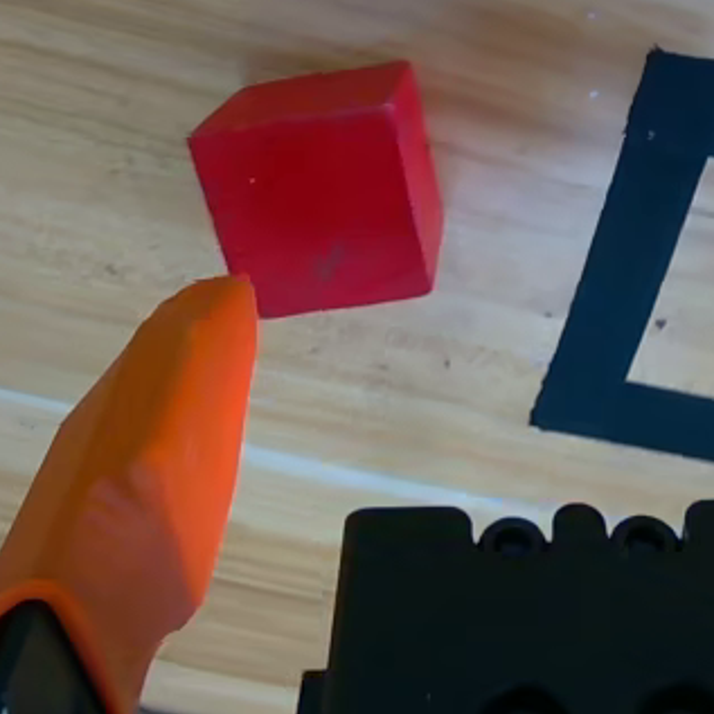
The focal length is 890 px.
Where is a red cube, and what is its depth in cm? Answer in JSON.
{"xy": [314, 165], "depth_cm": 16.6}
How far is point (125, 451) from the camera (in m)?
0.096
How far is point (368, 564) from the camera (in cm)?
7.5
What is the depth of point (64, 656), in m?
0.080
